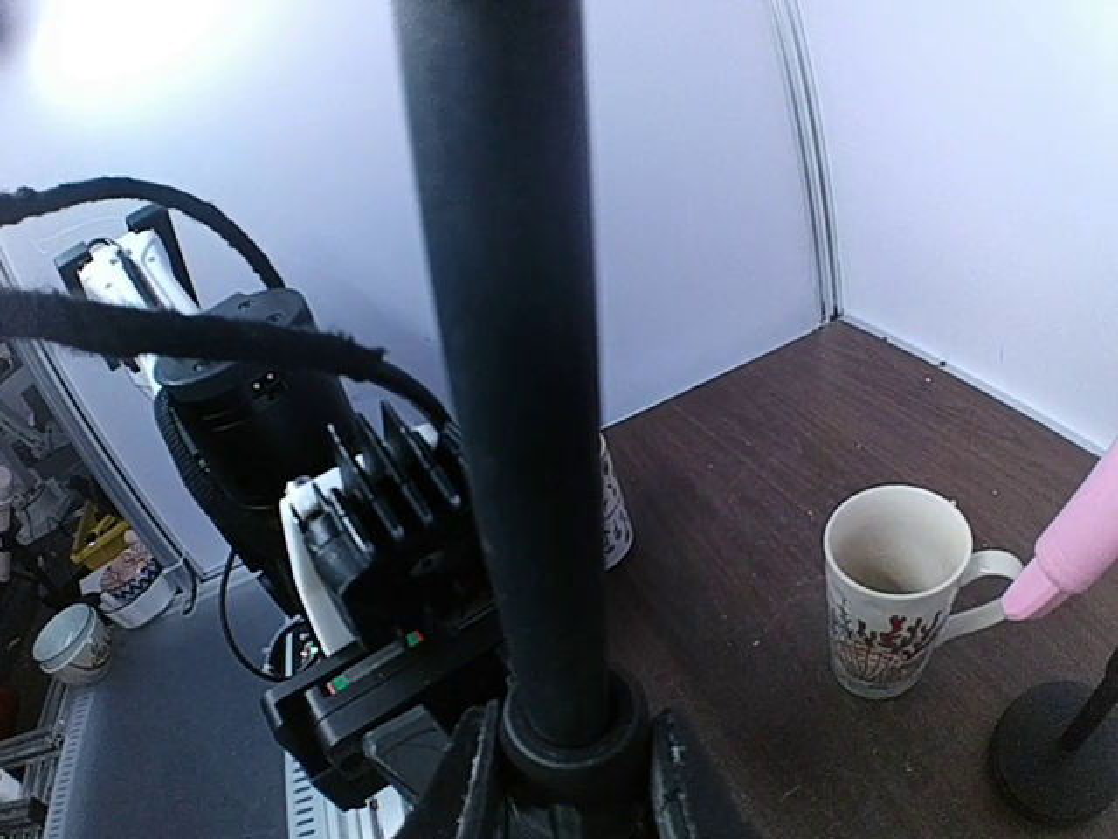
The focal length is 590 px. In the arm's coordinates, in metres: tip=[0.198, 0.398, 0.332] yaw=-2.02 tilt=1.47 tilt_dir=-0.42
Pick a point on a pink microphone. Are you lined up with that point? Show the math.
Pink microphone: at (1076, 546)
Spot straight below the gripper: below the image
Offset right in the image ≈ 0.176 m
Offset up in the image ≈ 0.066 m
Image right, in the arm's axes = (cos(yaw), sin(yaw)) = (cos(-2.02), sin(-2.02)) = (-0.434, -0.901)
Image up, in the arm's axes = (-sin(yaw), cos(yaw)) = (0.901, -0.434)
Move = offset right × image right + offset up × image up = 0.176 × (-0.434, -0.901) + 0.066 × (0.901, -0.434) = (-0.017, -0.187) m
Goal = tip + move = (0.198, 0.398) + (-0.017, -0.187) = (0.181, 0.211) m
Length of the move = √((-0.017)² + (-0.187)²) = 0.188 m
Lined up (within 0.02 m)? 0.188 ≥ 0.02, so no
